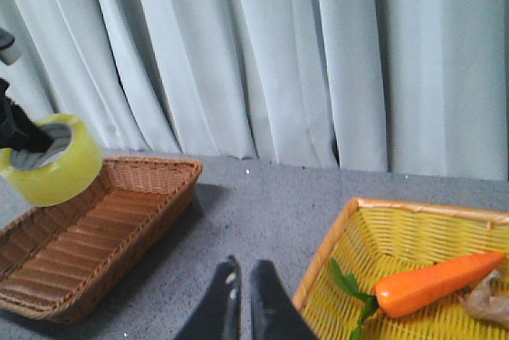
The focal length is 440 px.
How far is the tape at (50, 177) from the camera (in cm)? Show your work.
Real size ~ 10.0 cm
Opposite edges: (18, 190), (88, 133)
Size in the image = sqrt((88 - 18)**2 + (190 - 133)**2) = 90 px
Depth = focal length * real size / size in the image = 440 * 10.0 / 90 = 48.9 cm
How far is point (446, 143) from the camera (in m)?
0.63
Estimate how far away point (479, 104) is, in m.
0.59
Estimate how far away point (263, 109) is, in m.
0.77
